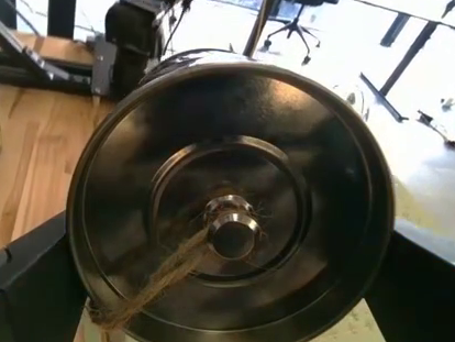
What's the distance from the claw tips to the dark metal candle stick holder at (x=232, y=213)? Approx. 3.3 cm.
